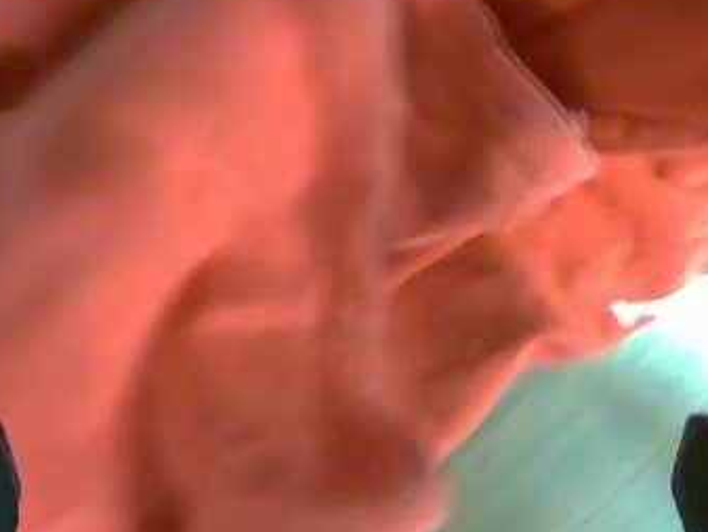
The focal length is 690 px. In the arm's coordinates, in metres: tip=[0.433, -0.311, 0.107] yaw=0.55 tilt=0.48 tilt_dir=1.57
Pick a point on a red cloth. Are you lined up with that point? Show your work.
Red cloth: pixel (223, 234)
Where the gripper would land: (260, 329)
Gap right in the image ≈ -0.010 m
Gap up in the image ≈ 0.025 m
Image right, in the arm's axes = (cos(yaw), sin(yaw)) = (cos(0.55), sin(0.55)) = (0.853, 0.523)
Image up, in the arm's axes = (-sin(yaw), cos(yaw)) = (-0.523, 0.853)
Move = gap right × image right + gap up × image up = -0.010 × (0.853, 0.523) + 0.025 × (-0.523, 0.853) = (-0.022, 0.016) m
Target = tip + move = (0.433, -0.311) + (-0.022, 0.016) = (0.411, -0.295) m
Length of the move = √((-0.022)² + 0.016²) = 0.027 m
Lined up (within 0.02 m)? 0.027 ≥ 0.02, so no
